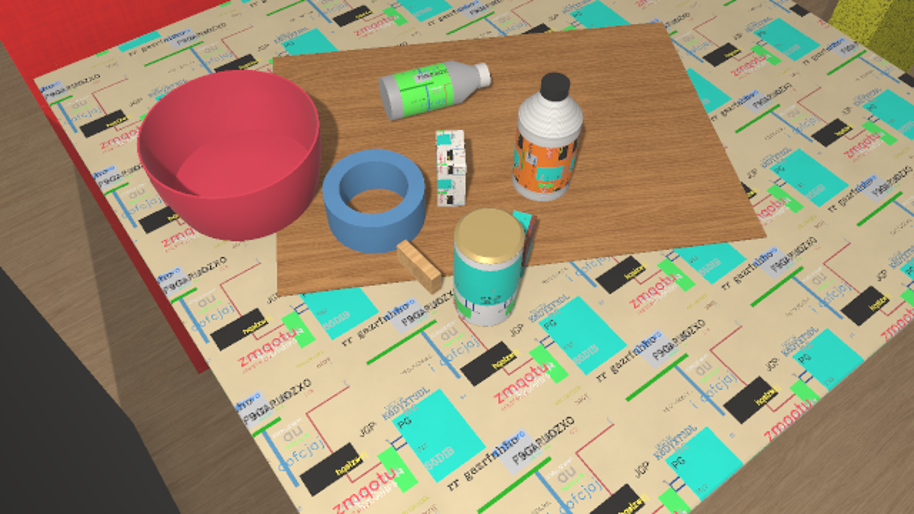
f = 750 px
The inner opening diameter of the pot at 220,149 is 7.4 inches.
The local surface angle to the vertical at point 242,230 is 12°.
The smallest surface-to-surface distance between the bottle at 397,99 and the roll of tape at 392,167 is 3.1 inches.
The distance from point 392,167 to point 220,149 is 8.8 inches.
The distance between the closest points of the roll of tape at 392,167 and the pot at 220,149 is 0.5 inches.
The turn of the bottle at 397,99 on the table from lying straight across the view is 21°.
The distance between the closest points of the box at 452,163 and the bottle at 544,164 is 2.3 inches.
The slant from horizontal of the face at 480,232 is 0°.
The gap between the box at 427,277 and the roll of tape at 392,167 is 0.5 inches.
